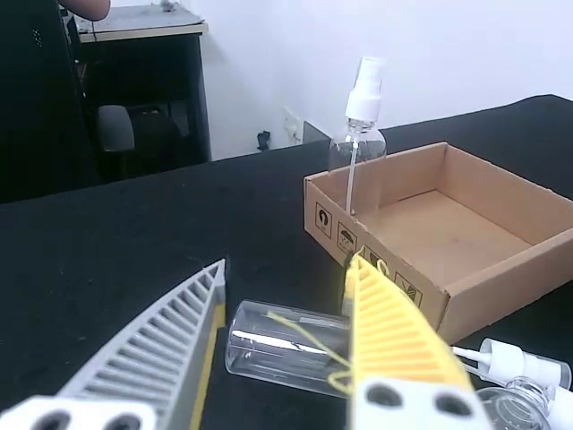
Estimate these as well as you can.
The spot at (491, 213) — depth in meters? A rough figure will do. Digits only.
0.39
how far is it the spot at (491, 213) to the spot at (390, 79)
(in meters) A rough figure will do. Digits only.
0.73
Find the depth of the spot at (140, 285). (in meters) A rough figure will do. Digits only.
0.32
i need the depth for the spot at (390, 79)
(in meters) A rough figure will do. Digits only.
1.03
